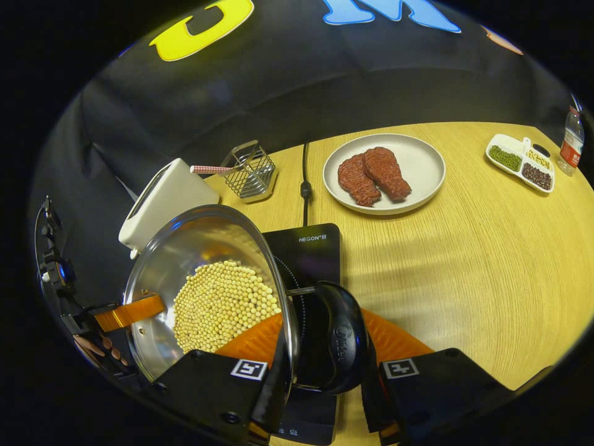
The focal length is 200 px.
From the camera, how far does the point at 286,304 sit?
10.3cm

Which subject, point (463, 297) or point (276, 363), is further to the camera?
point (463, 297)

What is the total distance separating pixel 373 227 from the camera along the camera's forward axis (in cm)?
26.6

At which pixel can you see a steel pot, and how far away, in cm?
[186,248], 23.1 cm

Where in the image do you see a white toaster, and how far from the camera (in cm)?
(164, 199), 30.4 cm

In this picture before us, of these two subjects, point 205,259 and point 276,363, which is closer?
point 276,363

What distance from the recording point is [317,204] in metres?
0.335

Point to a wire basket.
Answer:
(250, 166)

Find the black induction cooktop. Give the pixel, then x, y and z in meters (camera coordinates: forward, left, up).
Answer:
(309,248), at (0.221, -0.014, -0.032)

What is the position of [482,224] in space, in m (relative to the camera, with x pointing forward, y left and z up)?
(0.185, -0.255, 0.000)

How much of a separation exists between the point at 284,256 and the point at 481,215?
0.283 meters

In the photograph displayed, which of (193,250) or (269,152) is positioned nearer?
(193,250)

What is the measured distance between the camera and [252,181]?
0.356 meters

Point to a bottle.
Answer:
(572, 140)

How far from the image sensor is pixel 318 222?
0.308 m

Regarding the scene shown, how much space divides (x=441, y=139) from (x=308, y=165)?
12.28 inches

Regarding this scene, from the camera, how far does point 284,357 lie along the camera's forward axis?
0.080 m

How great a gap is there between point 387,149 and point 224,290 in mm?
366

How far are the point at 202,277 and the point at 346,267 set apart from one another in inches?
7.48

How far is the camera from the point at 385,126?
0.404 metres

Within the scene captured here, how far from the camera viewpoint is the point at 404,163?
1.001ft

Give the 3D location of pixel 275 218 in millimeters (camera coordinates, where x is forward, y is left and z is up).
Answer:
(352, 38, 9)

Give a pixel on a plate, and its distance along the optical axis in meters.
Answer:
[421,161], 0.286 meters
